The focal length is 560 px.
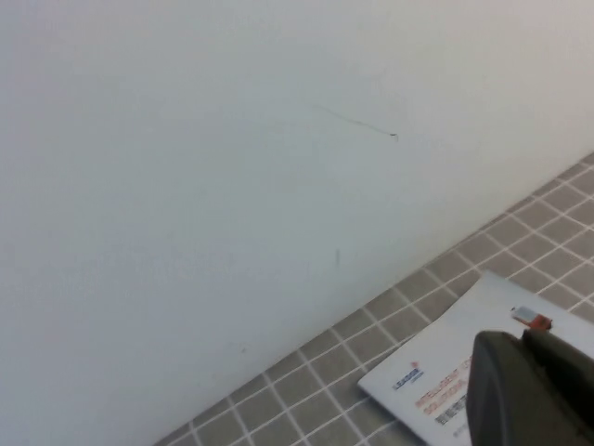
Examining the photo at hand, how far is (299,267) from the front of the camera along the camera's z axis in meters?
0.598

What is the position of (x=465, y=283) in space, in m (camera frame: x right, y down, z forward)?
(0.210, 0.065, 0.688)

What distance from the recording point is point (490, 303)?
0.651 metres

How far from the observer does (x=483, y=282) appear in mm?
680

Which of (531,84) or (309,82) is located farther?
(531,84)

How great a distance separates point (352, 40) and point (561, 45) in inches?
10.91

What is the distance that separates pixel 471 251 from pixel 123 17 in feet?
1.705

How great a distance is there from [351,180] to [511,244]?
275mm

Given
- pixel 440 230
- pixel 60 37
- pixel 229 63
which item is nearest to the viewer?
pixel 60 37

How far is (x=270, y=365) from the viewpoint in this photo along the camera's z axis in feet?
2.177

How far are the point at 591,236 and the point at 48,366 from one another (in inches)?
24.49

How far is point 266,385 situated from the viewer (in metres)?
0.649

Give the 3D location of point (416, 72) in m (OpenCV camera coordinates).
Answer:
(0.116, -0.149, 0.533)

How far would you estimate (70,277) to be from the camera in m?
0.470

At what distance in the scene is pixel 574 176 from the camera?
78.8cm

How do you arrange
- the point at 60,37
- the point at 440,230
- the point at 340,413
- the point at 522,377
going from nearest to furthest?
the point at 522,377 → the point at 60,37 → the point at 340,413 → the point at 440,230

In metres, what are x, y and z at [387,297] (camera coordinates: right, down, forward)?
(0.118, 0.084, 0.705)

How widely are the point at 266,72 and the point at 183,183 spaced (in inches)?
4.55

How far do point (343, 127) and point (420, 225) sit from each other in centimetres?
19.1

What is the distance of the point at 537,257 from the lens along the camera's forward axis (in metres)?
0.688

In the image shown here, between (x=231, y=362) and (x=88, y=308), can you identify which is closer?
(x=88, y=308)

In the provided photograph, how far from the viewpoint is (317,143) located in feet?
1.709

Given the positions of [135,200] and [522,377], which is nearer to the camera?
[522,377]
